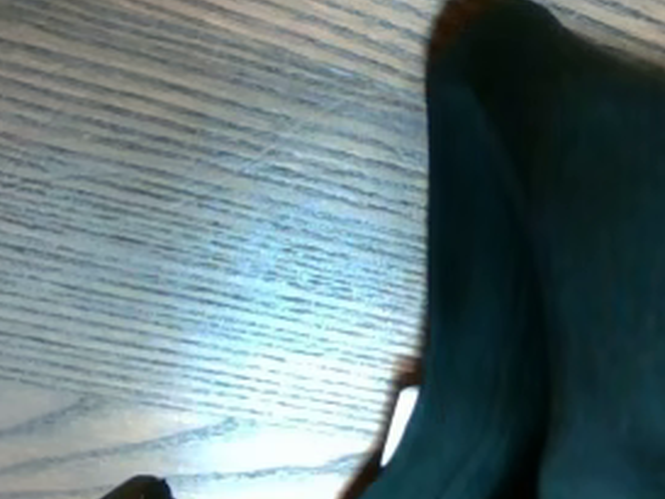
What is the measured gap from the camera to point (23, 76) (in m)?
0.150

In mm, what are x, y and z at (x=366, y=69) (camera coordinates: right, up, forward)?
(7, 34, 150)

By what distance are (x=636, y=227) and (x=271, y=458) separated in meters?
0.108

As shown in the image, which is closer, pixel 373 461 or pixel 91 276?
pixel 91 276

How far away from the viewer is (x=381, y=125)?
0.156m

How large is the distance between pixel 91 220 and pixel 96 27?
0.039m

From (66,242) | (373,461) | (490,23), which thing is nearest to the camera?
(490,23)

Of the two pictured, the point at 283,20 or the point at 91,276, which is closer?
the point at 283,20

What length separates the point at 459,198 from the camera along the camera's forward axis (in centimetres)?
16.0

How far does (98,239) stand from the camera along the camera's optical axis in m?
0.168

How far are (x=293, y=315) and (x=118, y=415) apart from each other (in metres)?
0.049

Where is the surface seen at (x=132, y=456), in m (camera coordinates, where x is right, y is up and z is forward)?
(-0.048, -0.050, 0.200)

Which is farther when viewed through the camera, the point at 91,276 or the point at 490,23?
the point at 91,276

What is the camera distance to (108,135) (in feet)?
0.513

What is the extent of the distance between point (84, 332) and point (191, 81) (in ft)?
0.208

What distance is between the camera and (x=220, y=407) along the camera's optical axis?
193mm

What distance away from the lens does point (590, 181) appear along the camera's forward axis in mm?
145

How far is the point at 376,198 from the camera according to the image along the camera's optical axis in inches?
6.47

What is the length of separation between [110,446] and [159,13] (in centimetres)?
10.6

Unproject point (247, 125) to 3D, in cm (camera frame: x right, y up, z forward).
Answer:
(-1.6, 2.4, 15.6)

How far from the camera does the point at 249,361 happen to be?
186mm

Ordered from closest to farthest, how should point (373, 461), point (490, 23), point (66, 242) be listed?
point (490, 23), point (66, 242), point (373, 461)

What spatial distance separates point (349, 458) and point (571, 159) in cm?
10.0
